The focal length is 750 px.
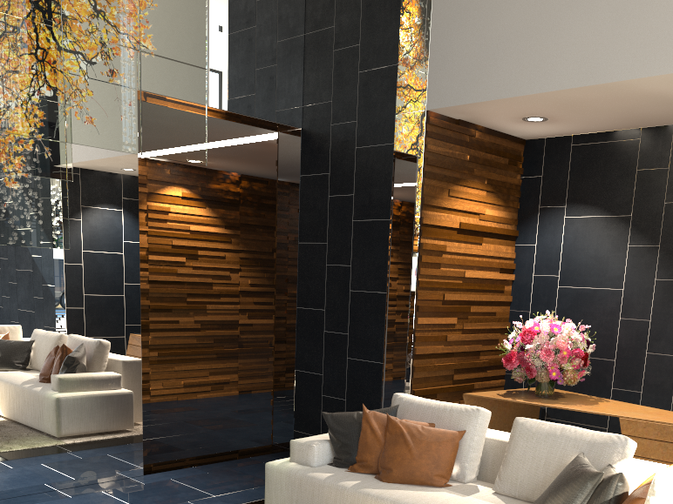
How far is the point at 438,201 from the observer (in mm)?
5931

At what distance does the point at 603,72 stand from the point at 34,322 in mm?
3961

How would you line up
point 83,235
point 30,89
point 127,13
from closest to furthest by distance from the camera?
point 30,89
point 127,13
point 83,235

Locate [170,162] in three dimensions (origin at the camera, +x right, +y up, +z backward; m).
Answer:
(-1.91, 0.98, -9.32)

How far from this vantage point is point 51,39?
14.5ft

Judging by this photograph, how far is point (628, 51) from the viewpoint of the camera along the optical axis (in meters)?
4.75

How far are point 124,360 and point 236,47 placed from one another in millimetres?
2570

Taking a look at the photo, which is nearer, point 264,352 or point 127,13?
point 127,13

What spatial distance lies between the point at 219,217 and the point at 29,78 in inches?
216

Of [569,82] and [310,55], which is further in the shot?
[310,55]

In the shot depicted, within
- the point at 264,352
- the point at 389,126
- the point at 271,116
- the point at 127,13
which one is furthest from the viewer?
the point at 264,352

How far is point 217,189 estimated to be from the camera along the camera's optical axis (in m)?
9.76

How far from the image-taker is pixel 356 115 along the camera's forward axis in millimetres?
6375

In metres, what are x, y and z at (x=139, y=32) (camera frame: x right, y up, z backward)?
(-1.11, 1.20, -4.77)

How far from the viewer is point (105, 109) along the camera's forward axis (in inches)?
181

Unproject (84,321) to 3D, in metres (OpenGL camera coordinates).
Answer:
(-1.77, -0.50, -5.42)

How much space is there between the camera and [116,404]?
18.2 ft

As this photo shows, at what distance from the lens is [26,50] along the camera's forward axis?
14.2 ft

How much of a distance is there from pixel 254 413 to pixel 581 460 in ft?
17.9

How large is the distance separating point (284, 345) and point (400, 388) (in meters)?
1.44

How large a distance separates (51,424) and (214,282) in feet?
15.0

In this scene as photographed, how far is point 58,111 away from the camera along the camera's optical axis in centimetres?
442

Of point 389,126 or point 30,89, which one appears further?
point 389,126
